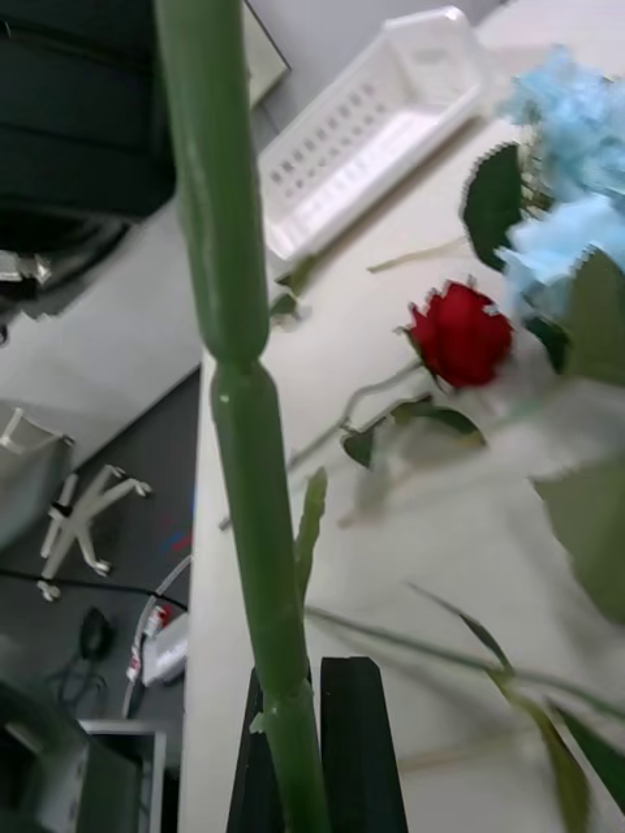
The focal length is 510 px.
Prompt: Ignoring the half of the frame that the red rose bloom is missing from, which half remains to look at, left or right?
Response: right

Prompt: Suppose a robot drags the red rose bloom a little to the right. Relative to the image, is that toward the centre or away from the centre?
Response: away from the centre

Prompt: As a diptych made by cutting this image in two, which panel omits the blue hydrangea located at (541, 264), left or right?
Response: left

